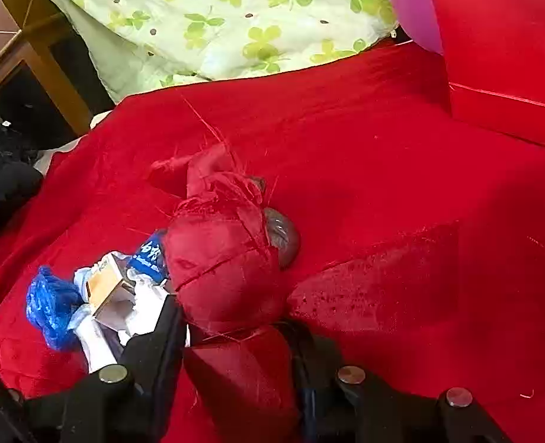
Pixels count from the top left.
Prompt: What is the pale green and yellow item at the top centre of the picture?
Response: A floral-patterned cloth

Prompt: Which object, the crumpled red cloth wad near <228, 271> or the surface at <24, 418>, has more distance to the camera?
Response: Looks like the crumpled red cloth wad near <228, 271>.

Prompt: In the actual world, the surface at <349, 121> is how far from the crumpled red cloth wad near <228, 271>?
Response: Estimated: 37.2 cm.

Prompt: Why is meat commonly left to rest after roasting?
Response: Resting helps the meat retain its juices when it is carved.

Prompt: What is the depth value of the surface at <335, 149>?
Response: 40.3 cm, roughly.

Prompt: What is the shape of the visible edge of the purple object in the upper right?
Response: Rounded

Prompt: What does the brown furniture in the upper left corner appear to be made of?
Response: Wood

